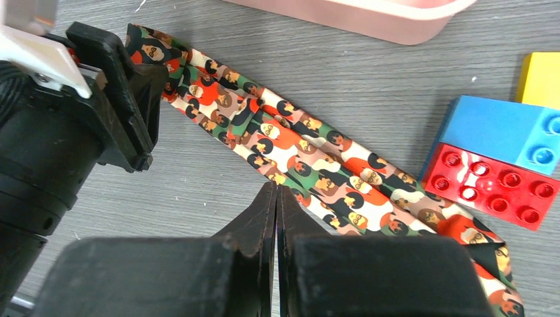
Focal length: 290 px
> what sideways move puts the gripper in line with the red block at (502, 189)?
Taken left-right from the claw, the red block at (502, 189) is located 5.2in to the right.
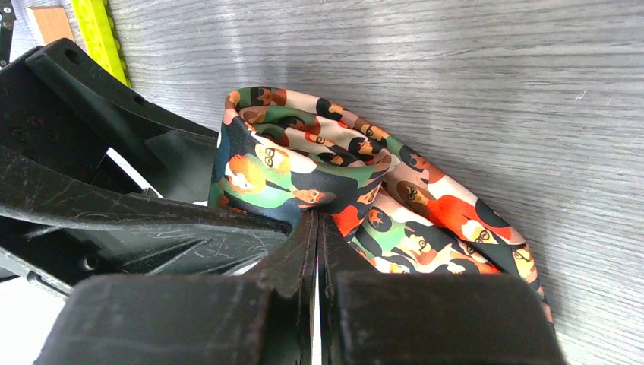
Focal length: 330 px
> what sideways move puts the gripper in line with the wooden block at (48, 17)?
Taken left-right from the claw, the wooden block at (48, 17) is located 9.4in to the left.
